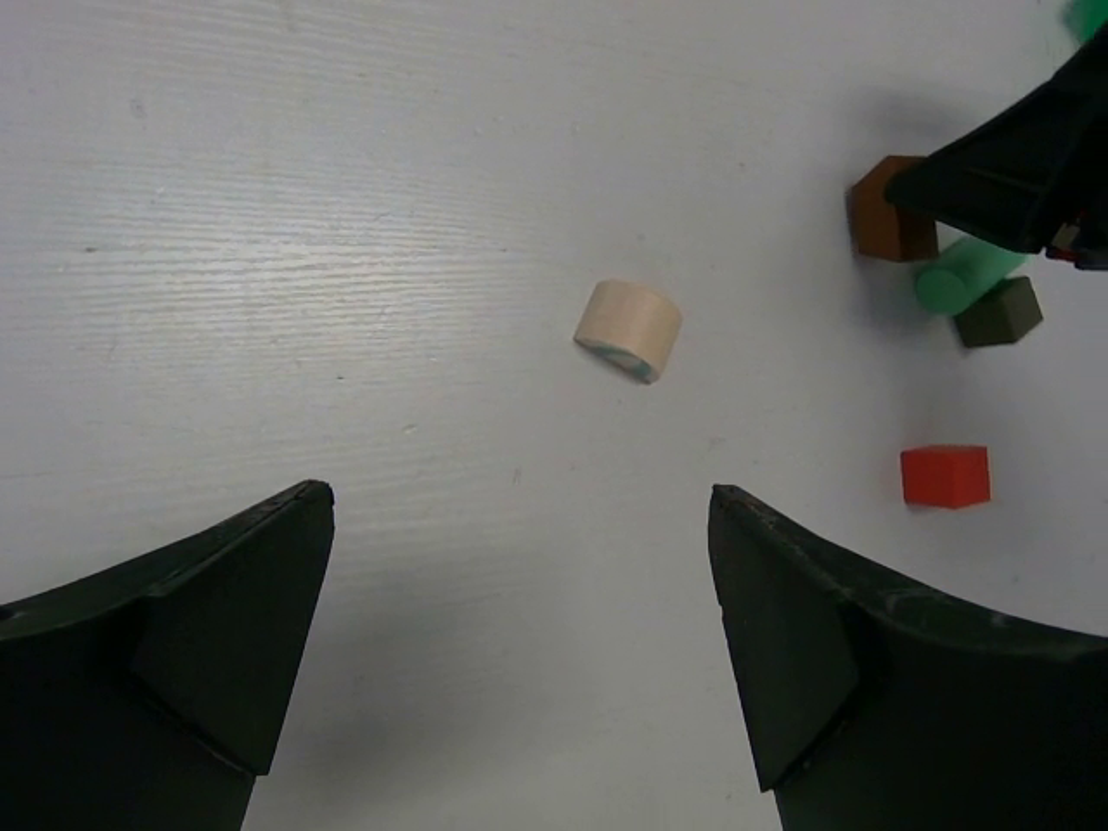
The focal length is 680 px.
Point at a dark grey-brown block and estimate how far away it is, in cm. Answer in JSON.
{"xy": [998, 314], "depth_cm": 36.5}
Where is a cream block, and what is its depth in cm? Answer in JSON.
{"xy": [627, 328], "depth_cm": 28.3}
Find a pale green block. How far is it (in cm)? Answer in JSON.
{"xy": [972, 274], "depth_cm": 35.3}
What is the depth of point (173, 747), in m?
0.087
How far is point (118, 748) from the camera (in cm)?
7.6
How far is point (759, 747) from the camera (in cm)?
11.3
